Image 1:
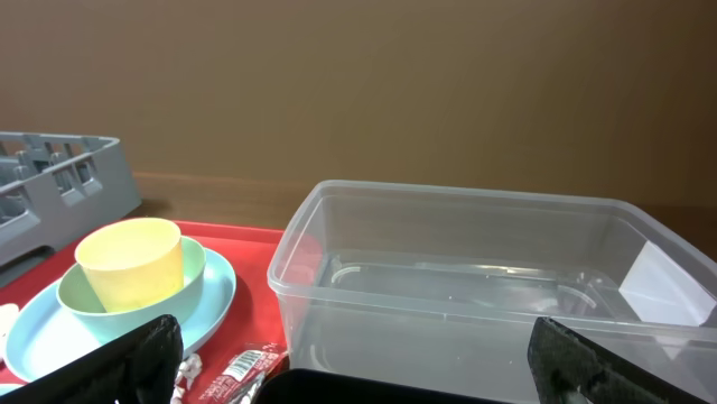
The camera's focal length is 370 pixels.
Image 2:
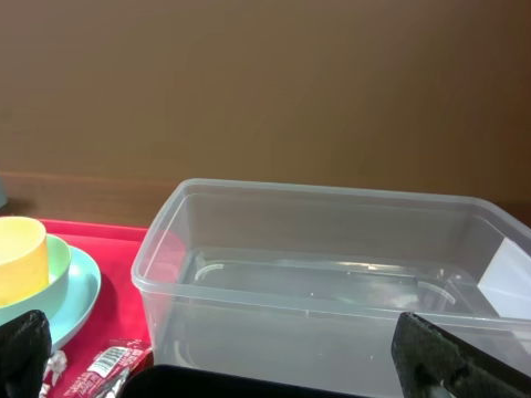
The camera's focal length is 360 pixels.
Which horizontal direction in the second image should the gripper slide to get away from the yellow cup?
right
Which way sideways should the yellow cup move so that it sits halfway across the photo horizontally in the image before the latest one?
right
